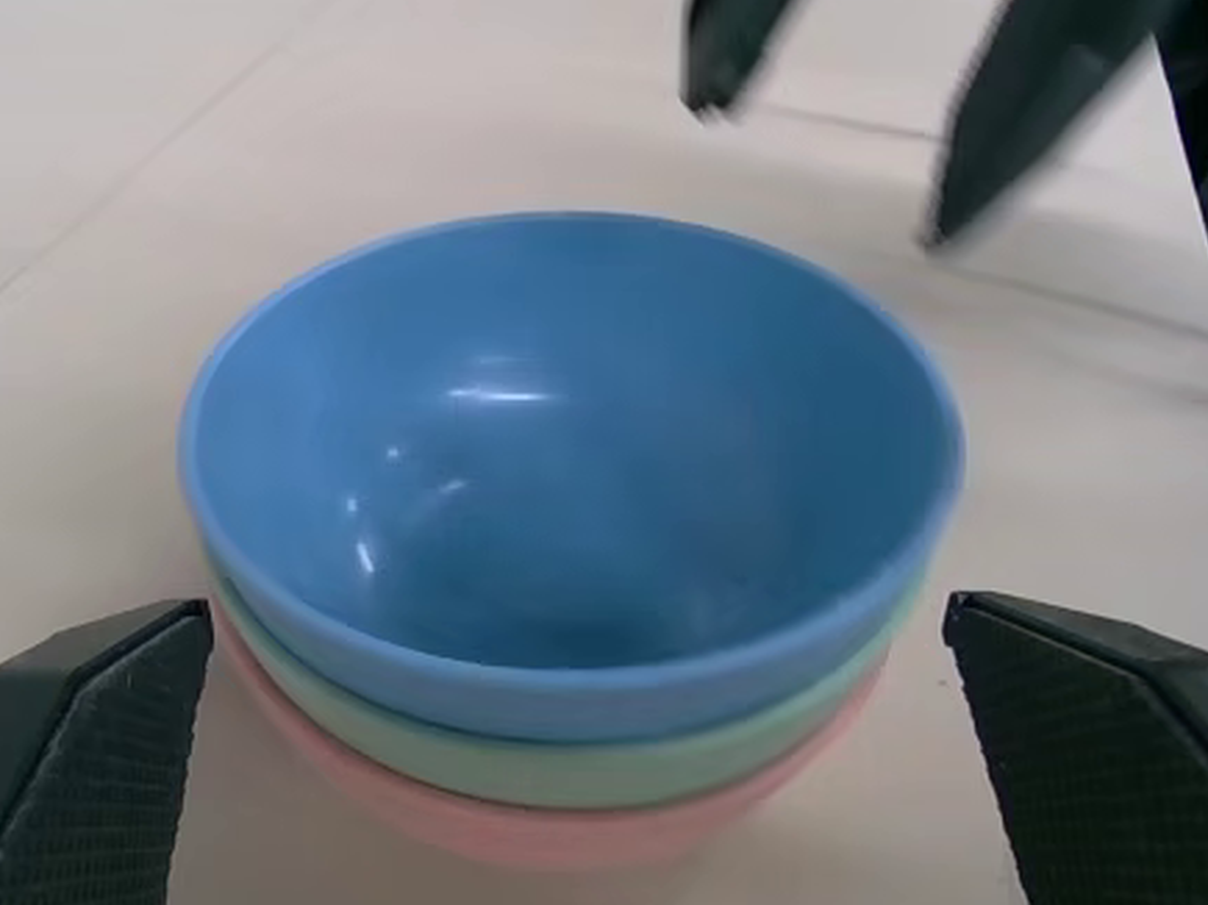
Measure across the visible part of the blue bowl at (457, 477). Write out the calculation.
Actual span ≈ 12.3 cm
Endpoints: (181, 477), (959, 477)
Apparent span = 959 − 181 = 778 px
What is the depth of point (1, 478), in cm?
28.5
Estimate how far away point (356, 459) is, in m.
0.231
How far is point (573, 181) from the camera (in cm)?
37.0
